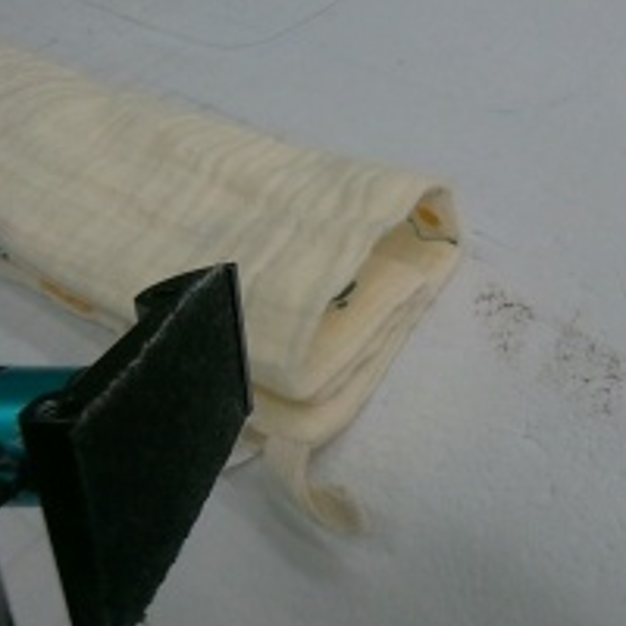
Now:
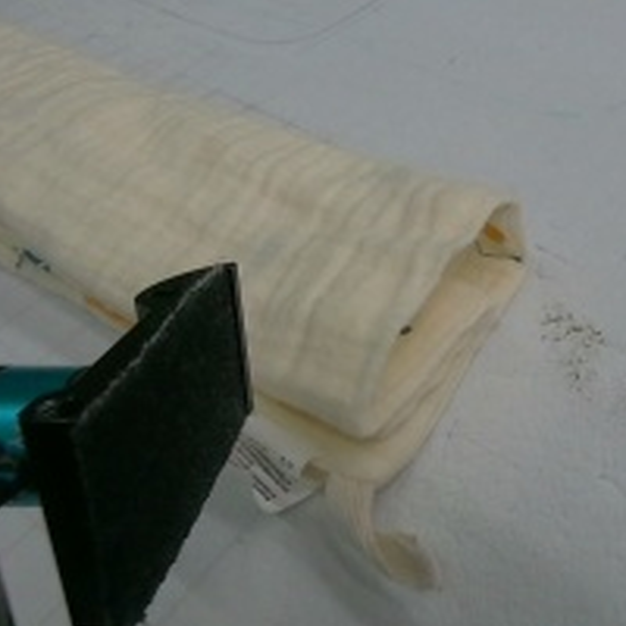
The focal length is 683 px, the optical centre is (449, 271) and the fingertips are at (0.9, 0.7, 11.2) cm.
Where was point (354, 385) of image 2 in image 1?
[288, 350]
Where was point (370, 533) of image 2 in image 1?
[304, 487]
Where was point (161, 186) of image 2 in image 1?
[114, 177]
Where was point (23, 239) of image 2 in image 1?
out of view
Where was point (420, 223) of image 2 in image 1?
[356, 205]
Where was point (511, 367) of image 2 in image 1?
[445, 341]
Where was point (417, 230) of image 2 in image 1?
[352, 211]
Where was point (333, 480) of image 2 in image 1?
[272, 442]
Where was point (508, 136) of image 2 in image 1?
[450, 130]
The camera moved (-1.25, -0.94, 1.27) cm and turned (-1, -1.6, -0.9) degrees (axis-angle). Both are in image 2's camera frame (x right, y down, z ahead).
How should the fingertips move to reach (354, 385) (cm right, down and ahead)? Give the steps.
Same point in image 1: (288, 350)
Lens distortion: small
With the camera's turn undone = (288, 350) rotated by (1, 1.6, 0.9) degrees = (307, 335)
Parallax in y = 335 - 385 = -50 px
Pixels from centre = 335 - 271 = 64 px
Depth = (focal length · move down - pixels from centre · move ahead) / parallax = (683 · (-0.94) - 64 · 1.27) / (-50) = (-642.02 - 81.28) / (-50) = -723.3 / (-50) = 14.5 cm
Right of the camera = (x - centre x) · depth / focal length = (354 - 449) · 14.5 / 683 = -2.0 cm
Down from the camera = (y - centre y) · depth / focal length = (385 - 271) · 14.5 / 683 = 2.4 cm
Offset = (right, down, depth) - fingertips = (-2.0, 2.4, 14.5) - (0.9, 0.7, 11.2) = (-2.9, 1.7, 3.3) cm
Would the fingertips close on that exact spot? no
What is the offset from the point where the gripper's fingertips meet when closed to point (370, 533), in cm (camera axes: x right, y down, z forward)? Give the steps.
Same point in image 1: (304, 487)
Lens distortion: small
With the camera's turn undone = (304, 487) rotated by (1, 1.6, 0.9) degrees = (321, 471)
Parallax in y = 471 - 533 = -62 px
Pixels from centre = 471 - 271 = 200 px
Depth = (focal length · move down - pixels from centre · move ahead) / parallax = (683 · (-0.94) - 200 · 1.27) / (-62) = (-642.02 - 254) / (-62) = -896.02 / (-62) = 14.5 cm
Right of the camera = (x - centre x) · depth / focal length = (370 - 449) · 14.5 / 683 = -1.7 cm
Down from the camera = (y - centre y) · depth / focal length = (533 - 271) · 14.5 / 683 = 5.6 cm
Offset = (right, down, depth) - fingertips = (-1.7, 5.6, 14.5) - (0.9, 0.7, 11.2) = (-2.6, 4.9, 3.3) cm
Would the fingertips close on that exact spot? no
